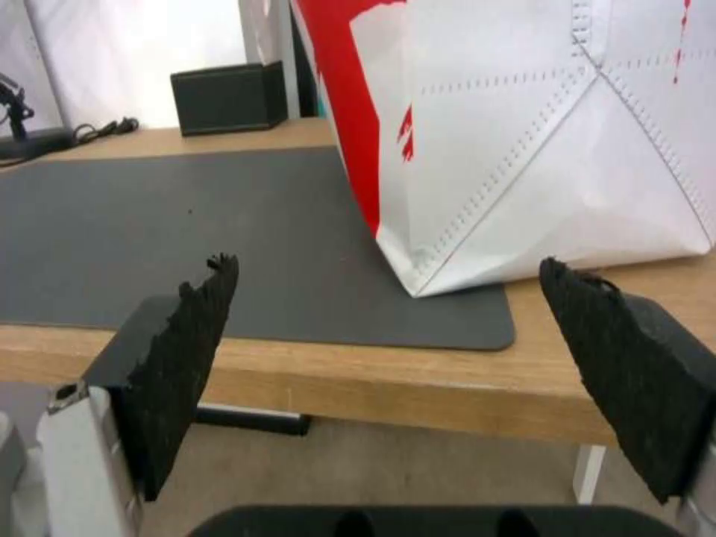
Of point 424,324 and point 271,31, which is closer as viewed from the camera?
point 424,324

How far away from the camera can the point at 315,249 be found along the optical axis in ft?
0.975

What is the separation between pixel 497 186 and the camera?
0.701ft

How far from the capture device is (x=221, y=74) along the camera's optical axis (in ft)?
2.380

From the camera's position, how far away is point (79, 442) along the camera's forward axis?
0.065 metres

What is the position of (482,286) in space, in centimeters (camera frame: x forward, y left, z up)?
(23.2, -7.9, -0.8)

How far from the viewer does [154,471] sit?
0.079m

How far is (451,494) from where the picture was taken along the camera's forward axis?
1044mm

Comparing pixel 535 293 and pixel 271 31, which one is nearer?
pixel 535 293

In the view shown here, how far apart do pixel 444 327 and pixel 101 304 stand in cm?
25.3

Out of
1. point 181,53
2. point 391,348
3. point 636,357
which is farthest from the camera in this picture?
point 181,53

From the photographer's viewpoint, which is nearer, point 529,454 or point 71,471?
point 71,471

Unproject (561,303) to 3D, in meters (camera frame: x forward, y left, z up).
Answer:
(0.114, -0.064, -0.008)

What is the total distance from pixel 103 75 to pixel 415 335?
105.5cm

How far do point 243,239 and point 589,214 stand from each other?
268 millimetres

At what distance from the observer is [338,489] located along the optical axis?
108.4 cm

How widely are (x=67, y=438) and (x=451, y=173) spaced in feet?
0.635

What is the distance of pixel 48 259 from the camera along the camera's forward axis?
1.123ft

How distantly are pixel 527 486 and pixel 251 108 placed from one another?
107.2 centimetres

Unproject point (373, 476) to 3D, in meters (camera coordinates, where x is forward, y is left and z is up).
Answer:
(1.106, -0.045, -0.476)

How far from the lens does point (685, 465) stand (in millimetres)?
75

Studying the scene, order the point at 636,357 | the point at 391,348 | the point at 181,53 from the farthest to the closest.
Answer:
1. the point at 181,53
2. the point at 391,348
3. the point at 636,357

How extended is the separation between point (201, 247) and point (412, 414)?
23.2 centimetres
